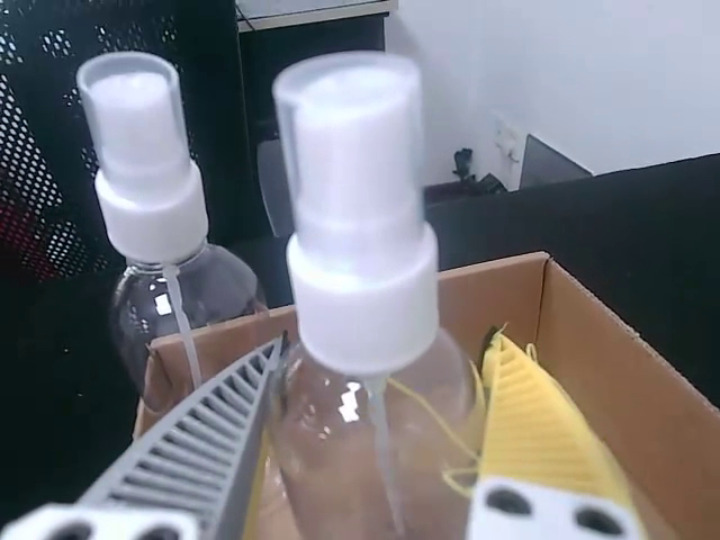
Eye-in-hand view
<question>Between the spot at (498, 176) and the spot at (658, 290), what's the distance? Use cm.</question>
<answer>145.5 cm</answer>
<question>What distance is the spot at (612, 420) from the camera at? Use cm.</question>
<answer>18.8 cm</answer>
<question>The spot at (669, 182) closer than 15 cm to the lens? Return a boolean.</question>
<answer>False</answer>
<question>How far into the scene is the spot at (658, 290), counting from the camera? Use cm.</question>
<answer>27.8 cm</answer>
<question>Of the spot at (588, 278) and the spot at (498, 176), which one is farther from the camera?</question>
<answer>The spot at (498, 176)</answer>
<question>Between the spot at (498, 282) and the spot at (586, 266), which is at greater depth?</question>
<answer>The spot at (586, 266)</answer>
